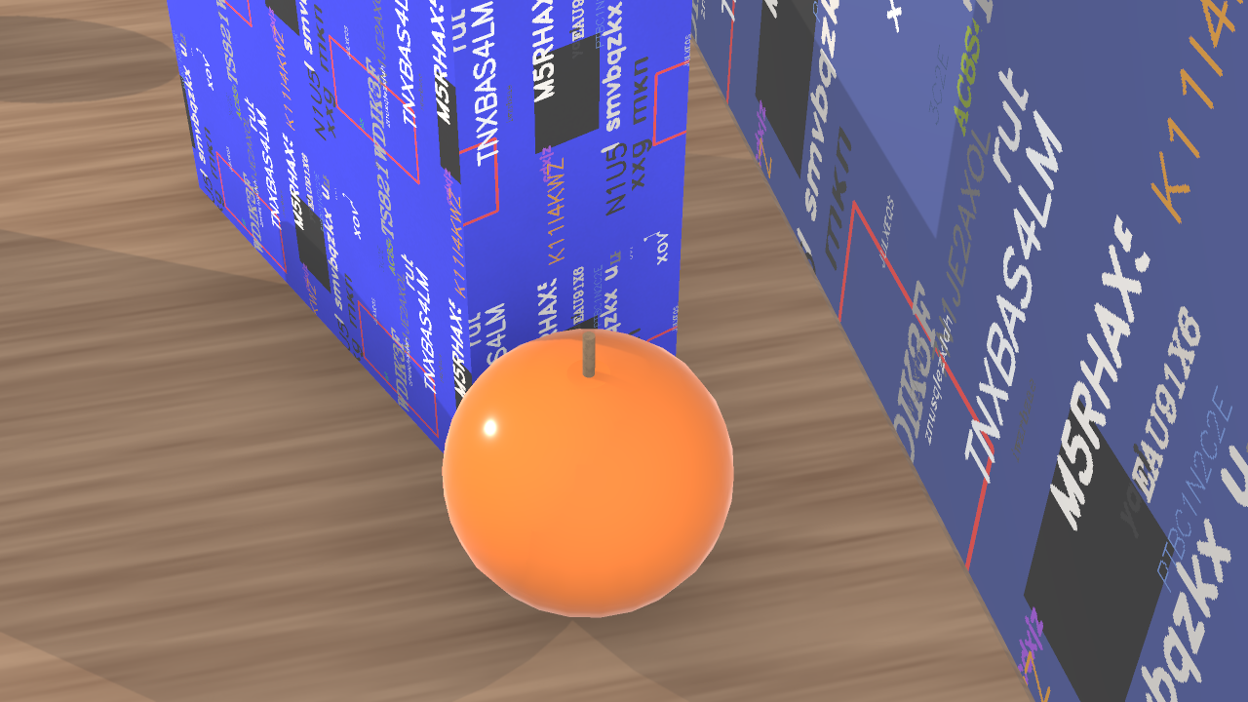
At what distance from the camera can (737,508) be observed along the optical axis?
0.42 m

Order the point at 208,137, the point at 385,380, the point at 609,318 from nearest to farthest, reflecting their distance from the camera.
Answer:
the point at 609,318
the point at 385,380
the point at 208,137

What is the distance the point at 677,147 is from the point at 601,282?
1.36 inches

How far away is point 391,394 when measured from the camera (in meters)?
0.44

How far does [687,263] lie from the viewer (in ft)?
1.58

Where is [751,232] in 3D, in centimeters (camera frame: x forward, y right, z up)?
(49.1, 3.4, 3.2)

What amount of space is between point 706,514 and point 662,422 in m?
0.02

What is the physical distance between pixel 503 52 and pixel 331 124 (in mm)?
70

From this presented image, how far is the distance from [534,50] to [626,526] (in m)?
0.09

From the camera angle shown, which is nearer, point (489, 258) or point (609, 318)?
point (489, 258)

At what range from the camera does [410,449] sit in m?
0.43

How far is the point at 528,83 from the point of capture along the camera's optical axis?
354 mm

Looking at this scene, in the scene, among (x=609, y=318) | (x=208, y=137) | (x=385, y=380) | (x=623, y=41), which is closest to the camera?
(x=623, y=41)

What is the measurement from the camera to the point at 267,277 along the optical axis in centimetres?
47.4

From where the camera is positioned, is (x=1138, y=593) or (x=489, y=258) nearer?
(x=489, y=258)

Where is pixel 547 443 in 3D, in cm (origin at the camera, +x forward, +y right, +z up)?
(35.6, -1.5, -1.8)

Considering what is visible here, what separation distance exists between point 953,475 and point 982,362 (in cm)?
4.9

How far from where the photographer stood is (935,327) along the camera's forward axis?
536 millimetres

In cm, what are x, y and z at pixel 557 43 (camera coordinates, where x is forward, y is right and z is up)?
(35.3, -1.3, 6.0)

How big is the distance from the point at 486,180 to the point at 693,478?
7.2cm

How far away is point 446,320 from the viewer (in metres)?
0.39

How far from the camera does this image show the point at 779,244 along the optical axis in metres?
0.49
